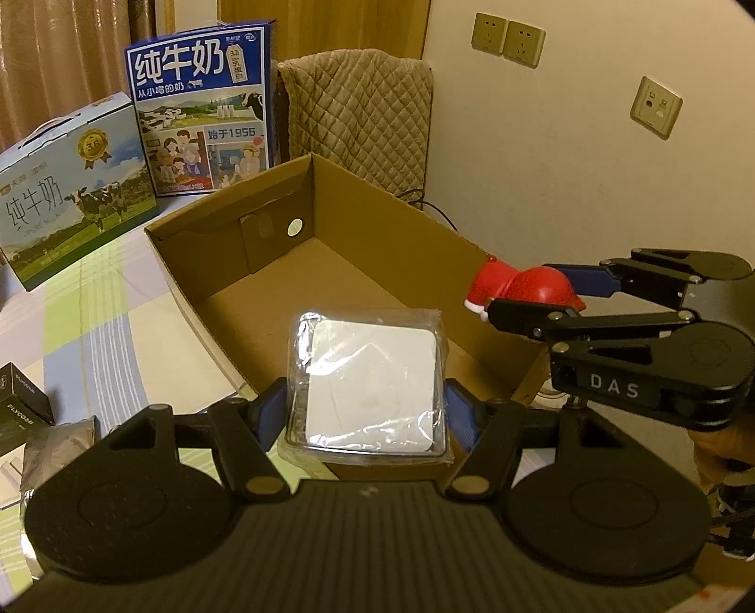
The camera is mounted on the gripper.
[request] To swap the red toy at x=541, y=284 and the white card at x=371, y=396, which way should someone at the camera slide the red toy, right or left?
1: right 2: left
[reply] 2
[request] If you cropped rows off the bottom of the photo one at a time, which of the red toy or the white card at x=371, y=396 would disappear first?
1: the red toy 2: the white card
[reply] 2
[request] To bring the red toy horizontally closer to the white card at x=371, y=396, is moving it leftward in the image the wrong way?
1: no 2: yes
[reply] 1
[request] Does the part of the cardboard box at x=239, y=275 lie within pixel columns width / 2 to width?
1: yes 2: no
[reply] 2
